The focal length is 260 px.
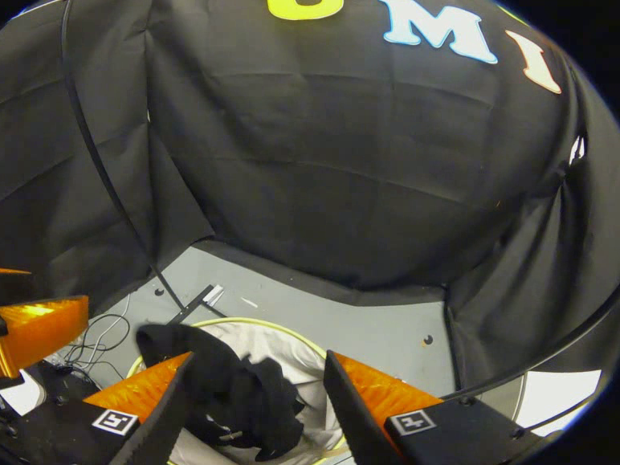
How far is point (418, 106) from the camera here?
61.7cm

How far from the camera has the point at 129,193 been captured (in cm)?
83.5

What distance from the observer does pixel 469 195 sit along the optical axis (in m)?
0.704

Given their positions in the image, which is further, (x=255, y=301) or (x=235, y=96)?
(x=255, y=301)

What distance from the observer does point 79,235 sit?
70.1cm

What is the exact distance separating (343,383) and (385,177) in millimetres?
752

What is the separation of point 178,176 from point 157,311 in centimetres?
65.6

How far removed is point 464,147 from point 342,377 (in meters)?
0.777

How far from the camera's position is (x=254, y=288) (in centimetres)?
104.2

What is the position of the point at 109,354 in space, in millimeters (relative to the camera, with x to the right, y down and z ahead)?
(-768, 544, 671)

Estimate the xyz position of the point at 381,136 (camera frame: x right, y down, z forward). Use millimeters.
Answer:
(225, -323, 706)

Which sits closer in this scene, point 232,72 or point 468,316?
point 232,72

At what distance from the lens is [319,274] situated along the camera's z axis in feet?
3.588

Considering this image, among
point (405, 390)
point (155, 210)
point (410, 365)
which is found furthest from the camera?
point (155, 210)

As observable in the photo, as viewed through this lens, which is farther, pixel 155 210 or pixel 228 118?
pixel 155 210

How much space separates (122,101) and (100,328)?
3.528 ft

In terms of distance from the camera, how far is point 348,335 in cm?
91.3

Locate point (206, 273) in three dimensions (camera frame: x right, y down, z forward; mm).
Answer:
(-460, 208, 1073)

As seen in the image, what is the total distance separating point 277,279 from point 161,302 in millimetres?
521

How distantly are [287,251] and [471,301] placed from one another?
823mm

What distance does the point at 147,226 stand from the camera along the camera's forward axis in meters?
0.969

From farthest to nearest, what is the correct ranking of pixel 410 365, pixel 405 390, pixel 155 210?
1. pixel 155 210
2. pixel 410 365
3. pixel 405 390

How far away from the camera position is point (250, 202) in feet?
3.196
